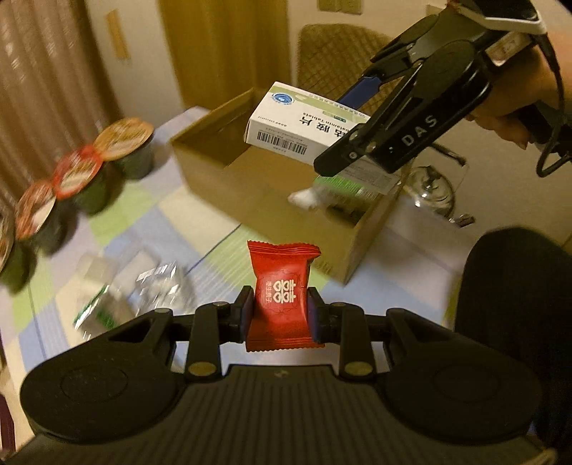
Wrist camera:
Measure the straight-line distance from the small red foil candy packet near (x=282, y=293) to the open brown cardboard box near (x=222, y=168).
0.223 m
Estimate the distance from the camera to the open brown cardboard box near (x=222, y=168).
0.323 m
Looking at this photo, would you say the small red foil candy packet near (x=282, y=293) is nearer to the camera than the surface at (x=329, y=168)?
yes
